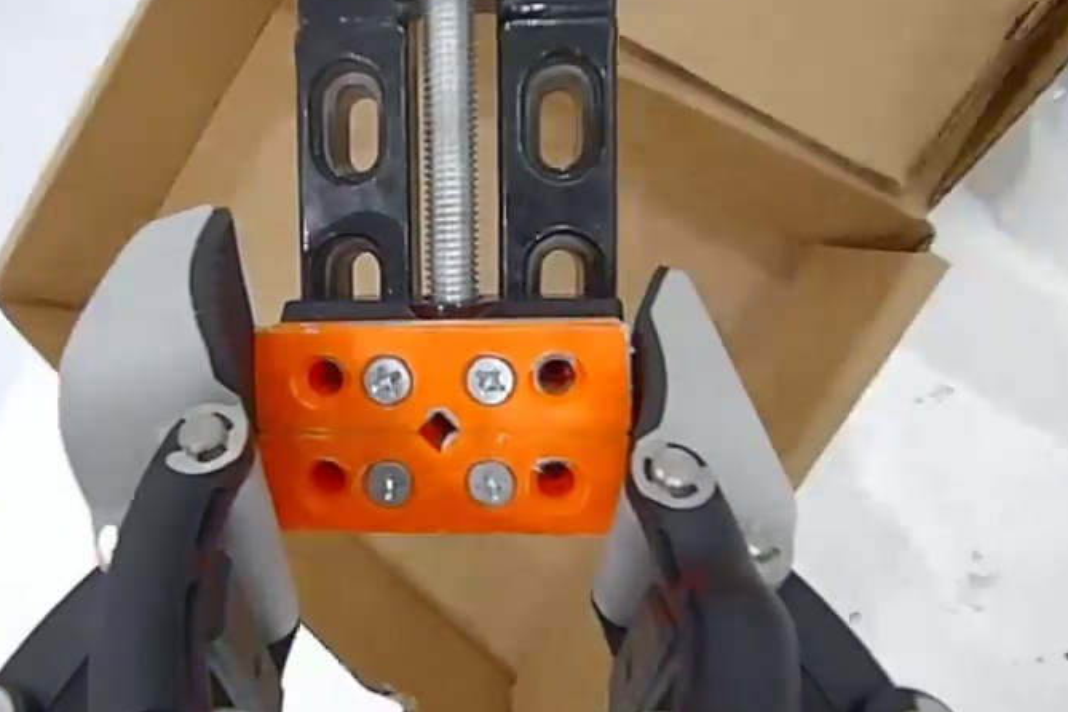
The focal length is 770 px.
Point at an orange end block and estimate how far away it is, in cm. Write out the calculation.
Location: (540, 460)
Opposite edges: (443, 319), (444, 533)
Span in the image = √((444 - 443)² + (533 - 319)²) = 214 px
True span ≈ 3.1 cm
Depth = focal length · true span / span in the image = 770 · 3.1 / 214 = 11.2 cm
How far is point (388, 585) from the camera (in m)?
0.32
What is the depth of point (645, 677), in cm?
8.0
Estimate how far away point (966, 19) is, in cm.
22.5
